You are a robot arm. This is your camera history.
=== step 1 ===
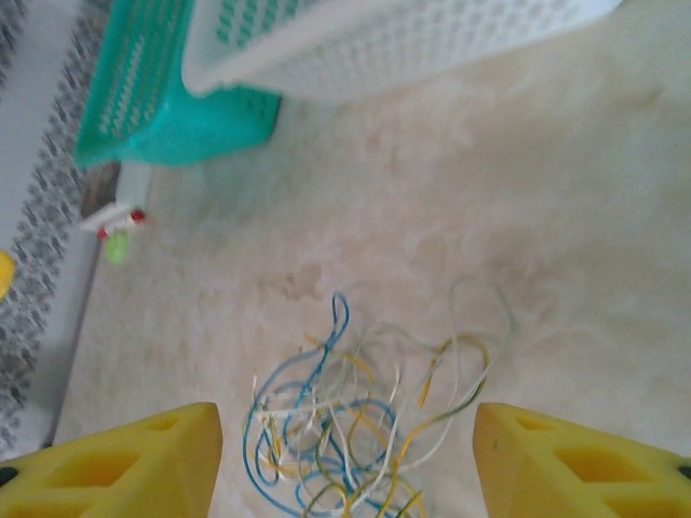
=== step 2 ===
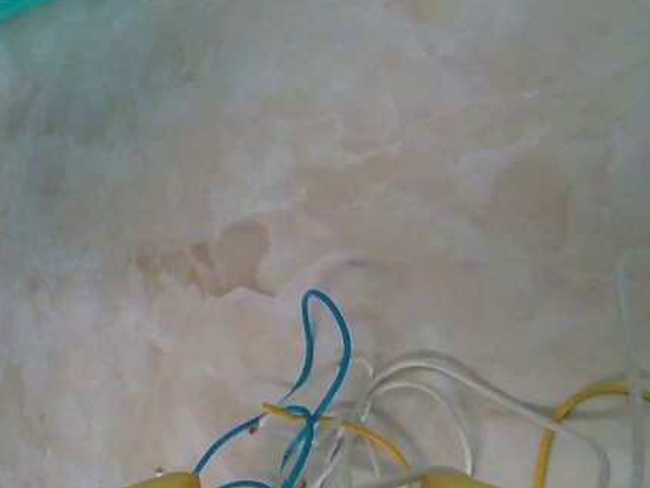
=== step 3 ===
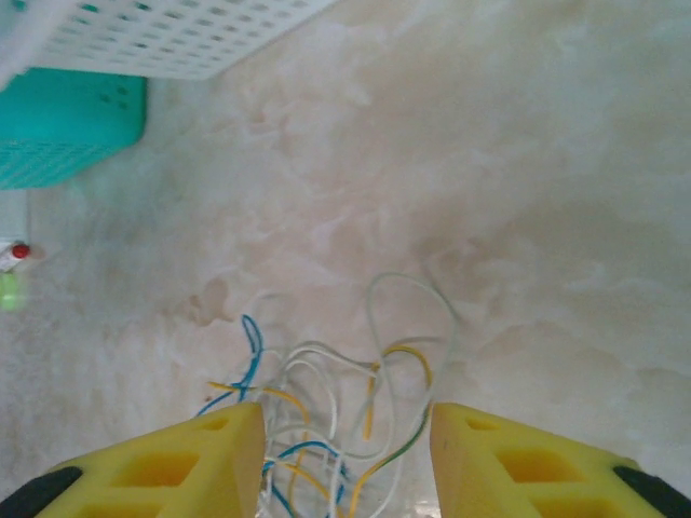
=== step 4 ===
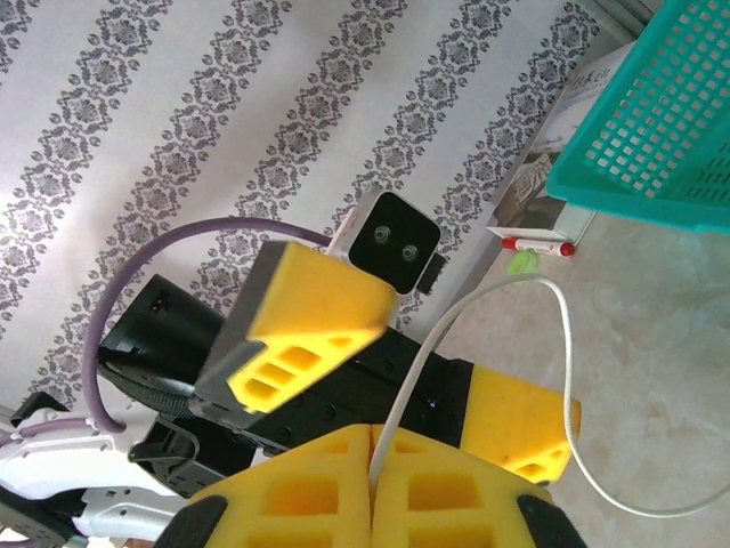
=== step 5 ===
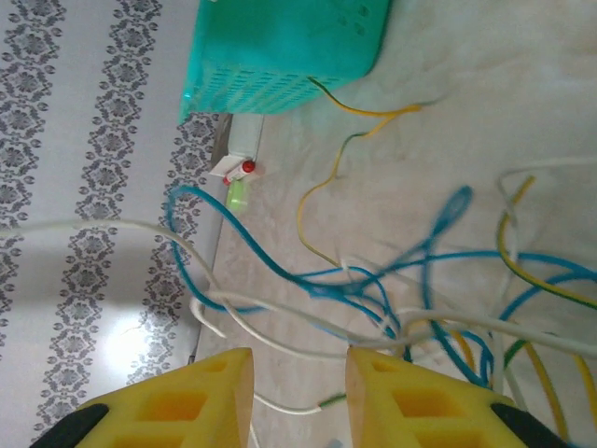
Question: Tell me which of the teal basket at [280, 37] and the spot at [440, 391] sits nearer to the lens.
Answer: the spot at [440, 391]

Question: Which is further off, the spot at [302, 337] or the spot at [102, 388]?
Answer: the spot at [102, 388]

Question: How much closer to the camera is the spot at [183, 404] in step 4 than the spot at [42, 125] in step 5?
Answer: 34.3 centimetres

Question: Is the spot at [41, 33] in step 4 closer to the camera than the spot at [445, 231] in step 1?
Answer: no

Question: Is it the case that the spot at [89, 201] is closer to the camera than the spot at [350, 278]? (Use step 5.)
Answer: no

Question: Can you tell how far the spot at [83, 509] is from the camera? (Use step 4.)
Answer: about 40.5 centimetres

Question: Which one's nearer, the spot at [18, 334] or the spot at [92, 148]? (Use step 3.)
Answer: the spot at [92, 148]

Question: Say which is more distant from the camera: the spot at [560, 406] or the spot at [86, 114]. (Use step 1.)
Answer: the spot at [86, 114]

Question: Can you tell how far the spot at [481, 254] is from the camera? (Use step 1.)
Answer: about 21.4 centimetres

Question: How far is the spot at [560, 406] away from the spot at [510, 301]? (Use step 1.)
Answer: about 4.9 centimetres

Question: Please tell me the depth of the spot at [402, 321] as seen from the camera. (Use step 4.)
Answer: about 75.2 centimetres

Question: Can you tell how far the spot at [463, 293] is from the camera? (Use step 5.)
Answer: about 13.1 centimetres

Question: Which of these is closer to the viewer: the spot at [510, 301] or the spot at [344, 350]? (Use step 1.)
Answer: the spot at [510, 301]

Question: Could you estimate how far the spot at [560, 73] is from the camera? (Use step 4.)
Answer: about 69.0 centimetres

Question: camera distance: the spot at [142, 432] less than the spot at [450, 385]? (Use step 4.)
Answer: no

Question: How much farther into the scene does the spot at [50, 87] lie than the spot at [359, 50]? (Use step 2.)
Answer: about 12.0 centimetres

